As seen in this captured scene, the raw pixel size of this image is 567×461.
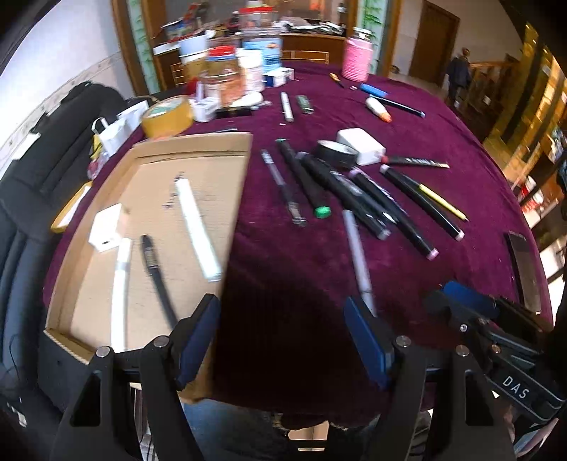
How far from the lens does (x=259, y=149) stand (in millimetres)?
310

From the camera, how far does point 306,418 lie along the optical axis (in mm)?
133

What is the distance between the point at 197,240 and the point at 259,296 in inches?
3.14

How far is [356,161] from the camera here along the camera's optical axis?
27.2 cm

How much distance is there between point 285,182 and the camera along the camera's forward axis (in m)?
0.27

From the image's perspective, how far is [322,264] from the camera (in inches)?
8.19

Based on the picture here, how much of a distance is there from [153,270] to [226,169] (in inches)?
6.43

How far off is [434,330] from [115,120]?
4.446 feet

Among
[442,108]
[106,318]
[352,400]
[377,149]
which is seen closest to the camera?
[352,400]

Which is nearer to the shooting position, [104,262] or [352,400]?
[352,400]

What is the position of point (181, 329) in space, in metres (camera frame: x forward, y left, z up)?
(0.078, 0.043, -0.041)

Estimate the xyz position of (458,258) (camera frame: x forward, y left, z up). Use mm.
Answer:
(208, -221, -33)

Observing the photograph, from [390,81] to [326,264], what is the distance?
75.1 centimetres

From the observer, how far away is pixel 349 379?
144 millimetres

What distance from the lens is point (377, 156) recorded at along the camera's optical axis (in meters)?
0.29

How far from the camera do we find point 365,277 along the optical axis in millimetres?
195

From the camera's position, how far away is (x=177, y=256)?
204 mm

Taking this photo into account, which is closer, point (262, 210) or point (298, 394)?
point (298, 394)

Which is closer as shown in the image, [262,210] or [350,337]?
[350,337]

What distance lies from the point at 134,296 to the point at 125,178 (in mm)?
198

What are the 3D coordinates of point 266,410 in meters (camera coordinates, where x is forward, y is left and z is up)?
(0.133, 0.014, -0.147)

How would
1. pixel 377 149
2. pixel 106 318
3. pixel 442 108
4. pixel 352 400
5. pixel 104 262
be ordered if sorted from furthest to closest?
pixel 442 108, pixel 377 149, pixel 104 262, pixel 106 318, pixel 352 400

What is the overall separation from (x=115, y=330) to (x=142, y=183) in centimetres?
21.5
